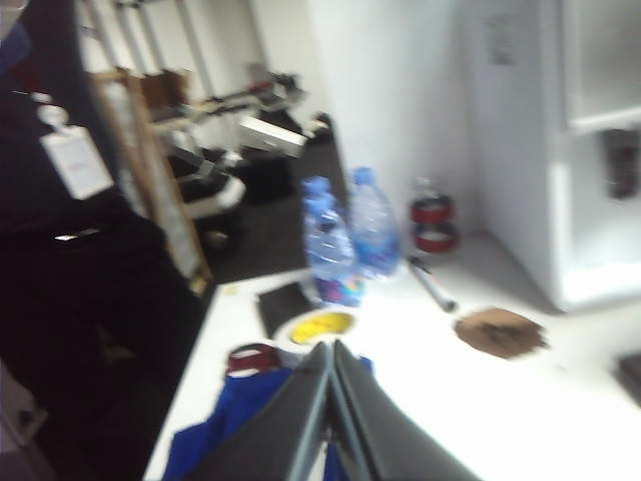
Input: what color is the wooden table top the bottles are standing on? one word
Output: White
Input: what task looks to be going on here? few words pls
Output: Unclear, maybe handling the blue cloth
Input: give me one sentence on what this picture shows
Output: A blurry wrist-camera view of a white work table with plastic bottles, rolls of tape, a blue cloth and a brown patch on it, with a person in dark clothes standing at the left.
Input: Estimate how far the tape roll @ (x=312, y=330) lies from pixel (x=284, y=206) in the physical scene.
Output: 289 cm
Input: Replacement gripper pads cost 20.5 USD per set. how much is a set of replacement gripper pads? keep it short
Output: 20.5 USD per set
Input: Could you estimate how far the tape roll @ (x=312, y=330) is from the camera?
Output: 57 cm
